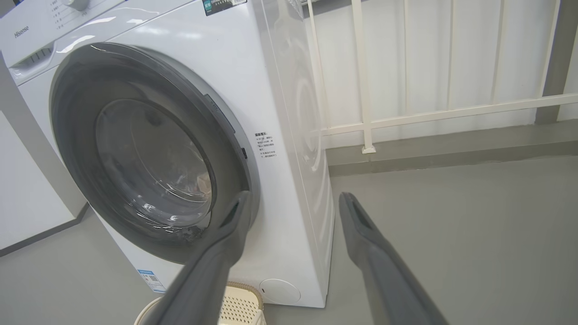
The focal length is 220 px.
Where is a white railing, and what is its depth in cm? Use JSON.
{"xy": [452, 112], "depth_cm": 94.0}
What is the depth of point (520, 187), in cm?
73.9
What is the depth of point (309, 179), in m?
0.484
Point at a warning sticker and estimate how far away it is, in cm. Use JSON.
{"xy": [265, 143], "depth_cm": 36.8}
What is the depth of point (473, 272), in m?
0.523
